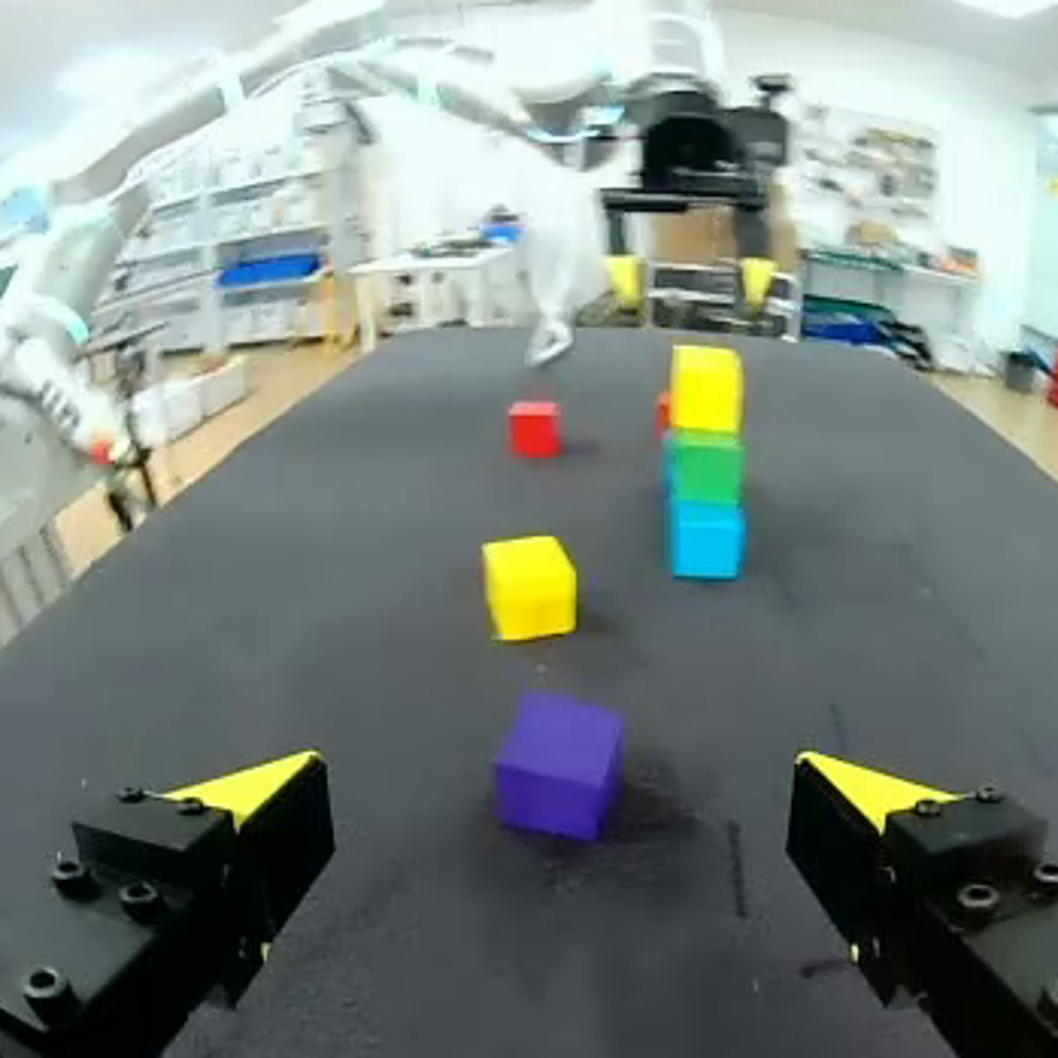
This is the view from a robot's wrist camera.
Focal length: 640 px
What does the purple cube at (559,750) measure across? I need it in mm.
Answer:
32 mm.
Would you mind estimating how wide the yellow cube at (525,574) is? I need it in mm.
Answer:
34 mm.
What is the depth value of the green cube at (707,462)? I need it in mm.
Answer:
298 mm.
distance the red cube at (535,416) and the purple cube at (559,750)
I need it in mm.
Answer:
292 mm.
